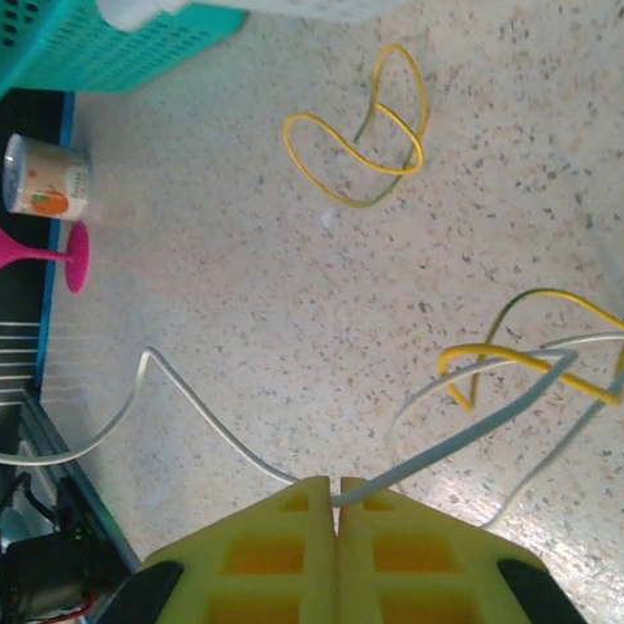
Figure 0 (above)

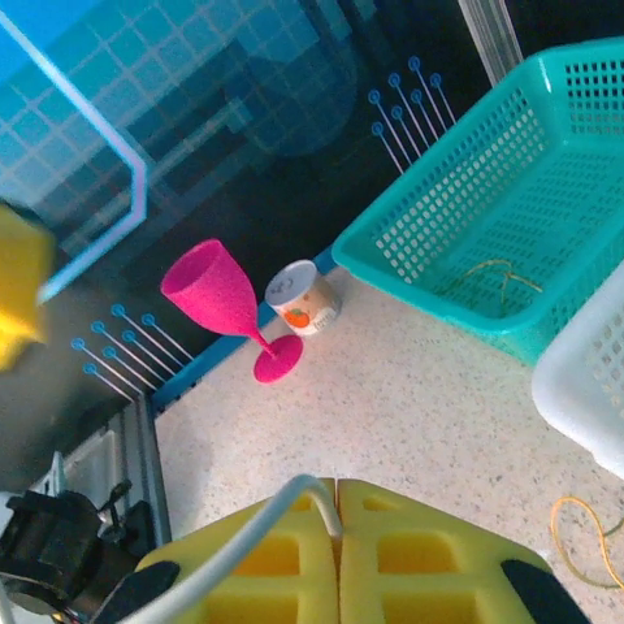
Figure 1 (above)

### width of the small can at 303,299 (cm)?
9.3 centimeters

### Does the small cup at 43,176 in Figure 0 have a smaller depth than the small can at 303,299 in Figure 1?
yep

